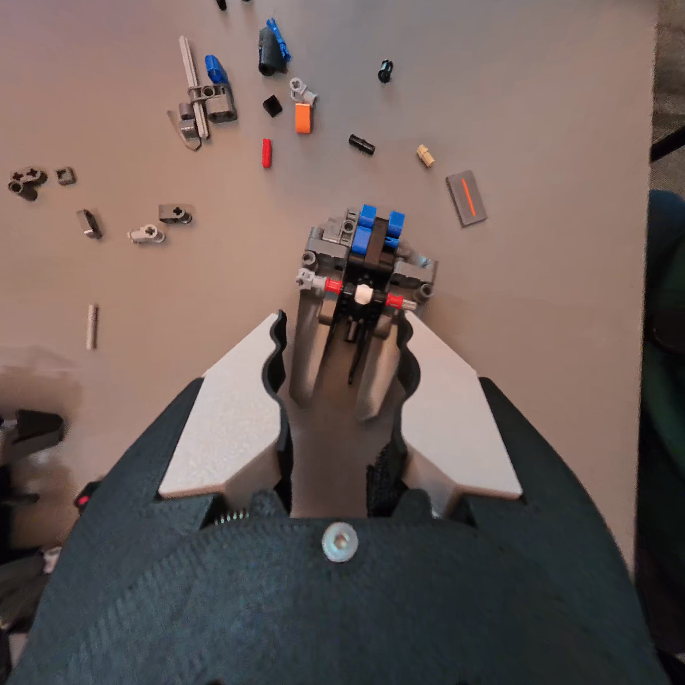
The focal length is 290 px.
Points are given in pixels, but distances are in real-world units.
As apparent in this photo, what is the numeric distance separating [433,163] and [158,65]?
0.168m

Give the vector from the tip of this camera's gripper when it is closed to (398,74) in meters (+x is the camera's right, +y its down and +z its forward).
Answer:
(0.034, -0.149, 0.025)

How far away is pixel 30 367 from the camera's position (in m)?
0.154

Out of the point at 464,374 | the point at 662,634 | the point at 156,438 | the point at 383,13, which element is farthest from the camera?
the point at 662,634

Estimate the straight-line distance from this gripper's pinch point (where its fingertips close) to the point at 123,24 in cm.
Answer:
20.7

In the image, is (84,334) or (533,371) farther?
(533,371)

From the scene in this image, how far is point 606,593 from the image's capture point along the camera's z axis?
1.83 inches

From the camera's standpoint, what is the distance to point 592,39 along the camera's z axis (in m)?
0.188

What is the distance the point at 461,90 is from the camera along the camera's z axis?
18.0 centimetres

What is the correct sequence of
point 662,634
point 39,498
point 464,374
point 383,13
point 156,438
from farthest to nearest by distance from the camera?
point 662,634 > point 383,13 > point 39,498 > point 464,374 > point 156,438

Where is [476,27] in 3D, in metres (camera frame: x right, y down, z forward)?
(0.085, -0.198, 0.181)

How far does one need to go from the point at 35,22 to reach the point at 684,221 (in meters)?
0.535

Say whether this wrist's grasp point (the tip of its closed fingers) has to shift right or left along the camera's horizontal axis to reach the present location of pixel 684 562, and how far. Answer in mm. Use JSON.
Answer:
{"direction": "right", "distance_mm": 219}

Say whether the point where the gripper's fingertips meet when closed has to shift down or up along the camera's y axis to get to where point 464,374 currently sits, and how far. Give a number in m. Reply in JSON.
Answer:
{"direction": "down", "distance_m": 0.026}

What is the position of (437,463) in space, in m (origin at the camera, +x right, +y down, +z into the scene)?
(0.022, 0.028, 0.065)

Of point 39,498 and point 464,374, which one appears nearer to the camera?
point 464,374

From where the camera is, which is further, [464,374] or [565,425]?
[565,425]

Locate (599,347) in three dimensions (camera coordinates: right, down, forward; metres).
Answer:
(0.165, 0.003, 0.184)

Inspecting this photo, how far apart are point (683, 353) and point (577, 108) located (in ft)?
0.550

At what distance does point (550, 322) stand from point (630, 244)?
0.248ft

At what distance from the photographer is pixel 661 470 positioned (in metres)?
0.186

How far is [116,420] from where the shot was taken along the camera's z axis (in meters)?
0.158

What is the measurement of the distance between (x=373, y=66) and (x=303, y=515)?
0.271 meters

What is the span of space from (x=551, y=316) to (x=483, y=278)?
0.167 feet

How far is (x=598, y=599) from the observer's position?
0.046 meters

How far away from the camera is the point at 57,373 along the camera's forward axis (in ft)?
0.511

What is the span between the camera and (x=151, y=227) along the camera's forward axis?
0.509 ft
